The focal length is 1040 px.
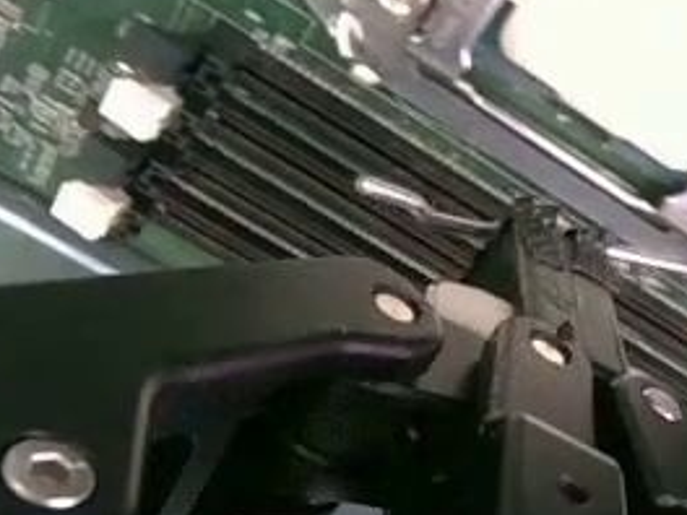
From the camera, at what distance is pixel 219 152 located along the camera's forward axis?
0.18 meters

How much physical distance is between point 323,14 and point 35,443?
10.8cm

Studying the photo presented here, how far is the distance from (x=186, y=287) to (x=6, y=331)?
0.02 meters

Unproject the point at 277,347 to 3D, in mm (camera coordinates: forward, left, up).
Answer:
(97, 6, -8)

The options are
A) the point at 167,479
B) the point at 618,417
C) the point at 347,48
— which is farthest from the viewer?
the point at 347,48

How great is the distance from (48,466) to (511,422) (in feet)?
0.14

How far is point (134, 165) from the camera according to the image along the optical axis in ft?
0.55

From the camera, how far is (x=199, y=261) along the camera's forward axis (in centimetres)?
19.2

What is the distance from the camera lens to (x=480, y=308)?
5.11 inches

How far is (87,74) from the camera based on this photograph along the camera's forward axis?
180 mm

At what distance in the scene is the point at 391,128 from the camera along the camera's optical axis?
17.5cm

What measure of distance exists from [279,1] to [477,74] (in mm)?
33

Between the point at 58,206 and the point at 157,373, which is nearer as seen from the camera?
the point at 157,373

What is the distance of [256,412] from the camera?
0.11 metres

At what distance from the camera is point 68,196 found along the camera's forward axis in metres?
0.17

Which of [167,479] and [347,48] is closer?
[167,479]

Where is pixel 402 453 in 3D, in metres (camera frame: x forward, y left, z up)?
(0.112, -0.006, -0.021)
